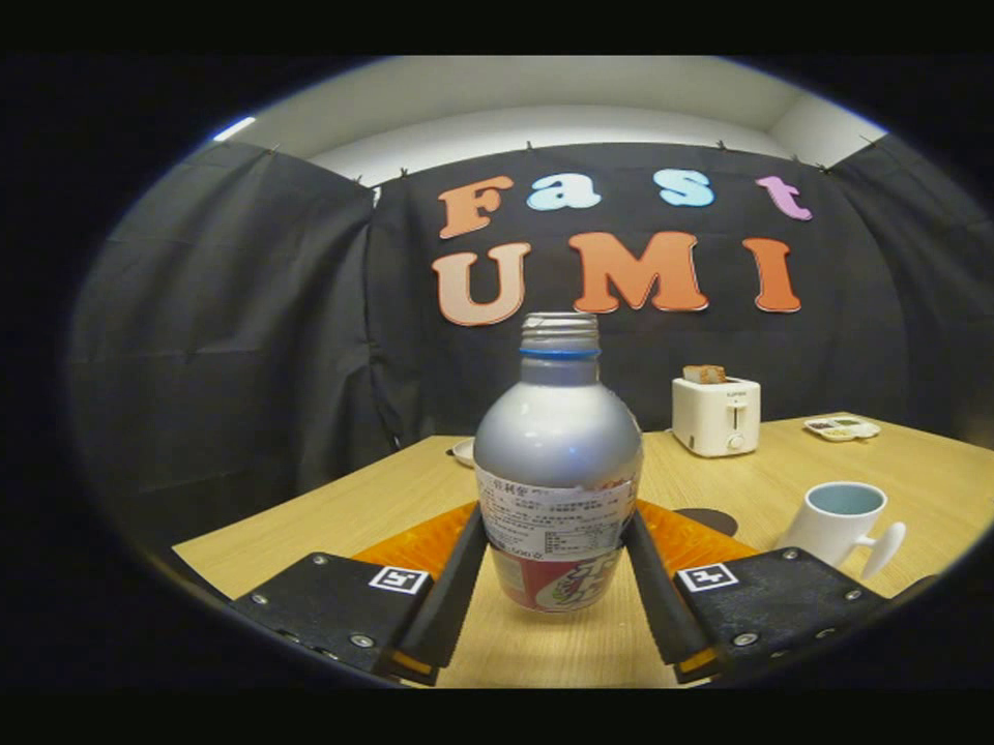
Trimming a strip off just one side edge, which side, left or right, would you crop to cut out the silver juice bottle at (557, 453) but keep the toaster?
Answer: left
In a depth map coloured red for near and blue for far, would the toaster be bluer than the silver juice bottle at (557, 453)?
Answer: yes
After a 180-degree roll of the camera about its lens axis, is the silver juice bottle at (557, 453) pictured to the right or left of the toaster?
Answer: right
In a camera frame with z pointing forward, is the z-offset from the toaster to the silver juice bottle at (557, 453) negative or positive?
Answer: negative
To get the dark coaster at (713, 518) more centred, should the arm rotate the camera a bit left?
Answer: no
